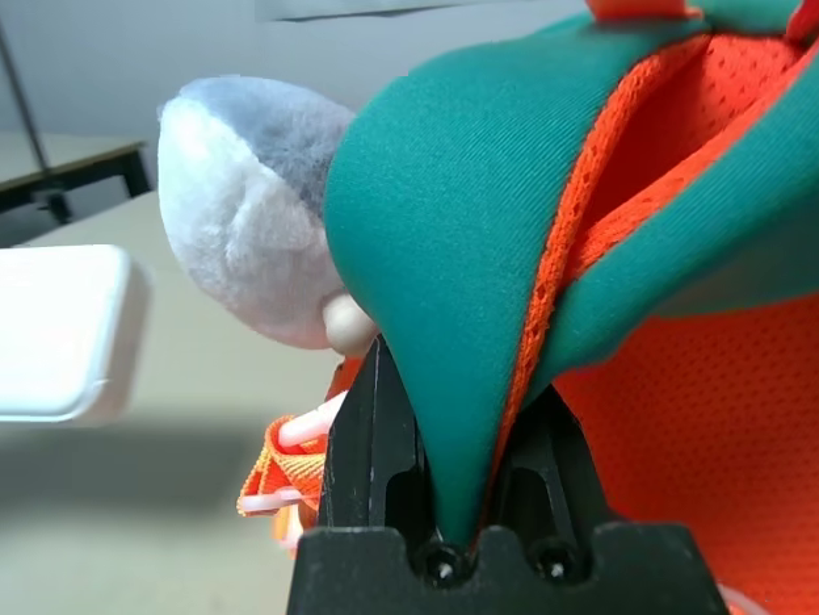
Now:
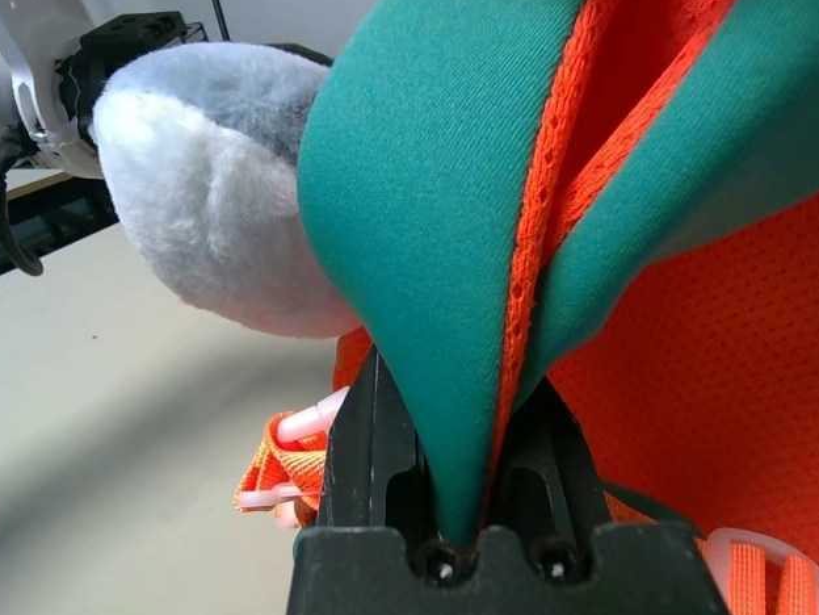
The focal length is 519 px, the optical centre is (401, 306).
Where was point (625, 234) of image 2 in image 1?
moved
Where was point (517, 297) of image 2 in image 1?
moved
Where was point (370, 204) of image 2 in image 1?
moved
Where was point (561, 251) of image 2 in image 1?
moved
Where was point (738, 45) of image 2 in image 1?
moved
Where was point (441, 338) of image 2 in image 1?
moved
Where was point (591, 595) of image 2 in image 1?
on the gripper
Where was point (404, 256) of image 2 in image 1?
moved
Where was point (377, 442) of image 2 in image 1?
on the gripper
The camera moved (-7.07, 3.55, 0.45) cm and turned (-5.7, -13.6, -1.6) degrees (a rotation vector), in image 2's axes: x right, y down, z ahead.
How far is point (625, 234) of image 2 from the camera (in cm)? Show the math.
In image 1: it moved, so can't triangulate
Depth by eye ≈ 6.7 cm
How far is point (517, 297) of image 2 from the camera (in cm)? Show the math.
In image 1: it moved, so can't triangulate
Depth by eye ≈ 7.0 cm
